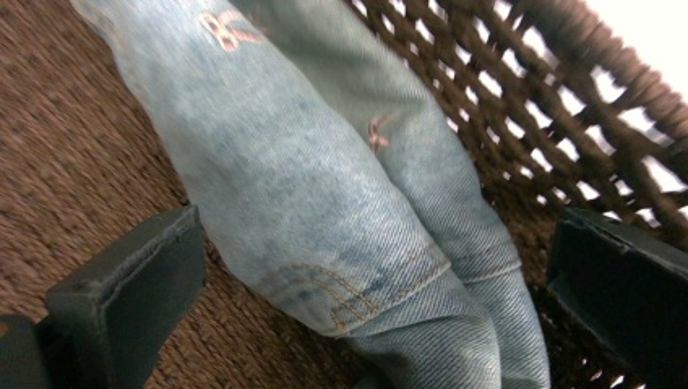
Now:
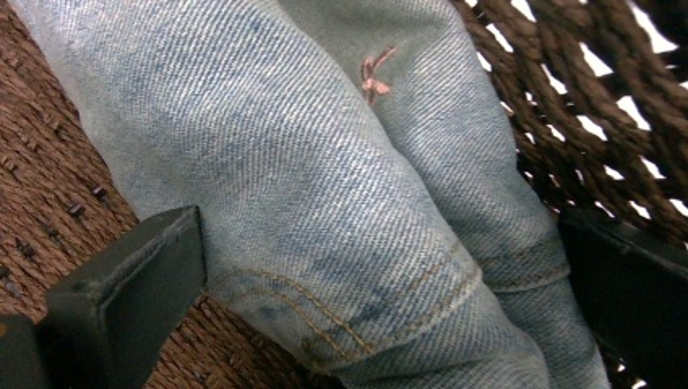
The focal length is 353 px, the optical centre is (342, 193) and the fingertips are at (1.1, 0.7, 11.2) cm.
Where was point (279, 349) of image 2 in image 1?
[304, 340]
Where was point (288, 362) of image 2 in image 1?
[309, 355]
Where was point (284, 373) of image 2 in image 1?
[306, 364]
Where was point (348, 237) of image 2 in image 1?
[362, 236]
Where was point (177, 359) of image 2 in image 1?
[221, 350]
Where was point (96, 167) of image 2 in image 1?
[168, 198]
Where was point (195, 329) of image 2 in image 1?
[236, 326]
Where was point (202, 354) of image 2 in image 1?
[240, 346]
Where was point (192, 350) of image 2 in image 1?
[233, 343]
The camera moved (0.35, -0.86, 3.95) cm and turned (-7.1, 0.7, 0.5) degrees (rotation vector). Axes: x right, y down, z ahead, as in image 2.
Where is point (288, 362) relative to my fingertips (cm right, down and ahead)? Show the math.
In image 1: (309, 355)
Lens distortion: small
Corrected for the turn = (309, 355) rotated by (7.1, -0.7, -0.5) degrees = (307, 305)
Parallax in y = 305 - 362 = -57 px
Pixels from centre = 305 - 193 = 112 px
Depth = (focal length * move down - pixels from centre * move ahead) / parallax = (353 * (-0.86) - 112 * 3.95) / (-57) = (-303.58 - 442.4) / (-57) = -745.98 / (-57) = 13.1 cm
Right of the camera = (x - centre x) * depth / focal length = (288 - 342) * 13.1 / 353 = -2.0 cm
Down from the camera = (y - centre y) * depth / focal length = (362 - 193) * 13.1 / 353 = 6.3 cm
Offset = (right, down, depth) - fingertips = (-2.0, 6.3, 13.1) - (1.1, 0.7, 11.2) = (-3.1, 5.6, 1.9) cm
Between the fingers? no
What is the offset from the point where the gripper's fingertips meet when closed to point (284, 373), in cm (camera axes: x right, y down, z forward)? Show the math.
In image 1: (306, 364)
Lens distortion: small
Corrected for the turn = (306, 364) rotated by (7.1, -0.7, -0.5) degrees = (305, 313)
Parallax in y = 313 - 373 = -60 px
Pixels from centre = 313 - 193 = 120 px
Depth = (focal length * move down - pixels from centre * move ahead) / parallax = (353 * (-0.86) - 120 * 3.95) / (-60) = (-303.58 - 474) / (-60) = -777.58 / (-60) = 13.0 cm
Right of the camera = (x - centre x) * depth / focal length = (284 - 342) * 13.0 / 353 = -2.1 cm
Down from the camera = (y - centre y) * depth / focal length = (373 - 193) * 13.0 / 353 = 6.6 cm
Offset = (right, down, depth) - fingertips = (-2.1, 6.6, 13.0) - (1.1, 0.7, 11.2) = (-3.2, 5.9, 1.8) cm
Between the fingers? no
